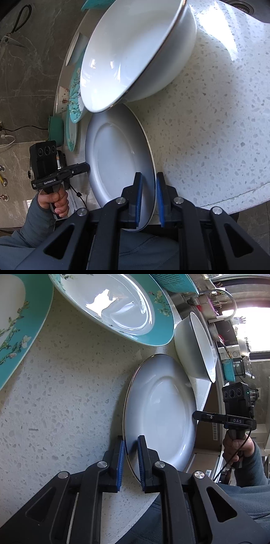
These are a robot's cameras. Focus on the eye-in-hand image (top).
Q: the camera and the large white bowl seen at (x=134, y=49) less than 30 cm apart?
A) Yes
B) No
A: A) Yes
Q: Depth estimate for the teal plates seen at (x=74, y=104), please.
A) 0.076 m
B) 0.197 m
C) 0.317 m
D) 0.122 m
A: C) 0.317 m
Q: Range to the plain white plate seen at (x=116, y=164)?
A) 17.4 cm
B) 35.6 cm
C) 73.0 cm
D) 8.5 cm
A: A) 17.4 cm
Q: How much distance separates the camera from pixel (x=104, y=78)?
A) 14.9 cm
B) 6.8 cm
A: A) 14.9 cm
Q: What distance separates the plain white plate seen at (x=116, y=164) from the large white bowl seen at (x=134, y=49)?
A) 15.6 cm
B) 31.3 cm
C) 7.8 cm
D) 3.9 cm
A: A) 15.6 cm
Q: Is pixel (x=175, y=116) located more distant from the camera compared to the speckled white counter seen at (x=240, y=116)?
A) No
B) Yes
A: B) Yes
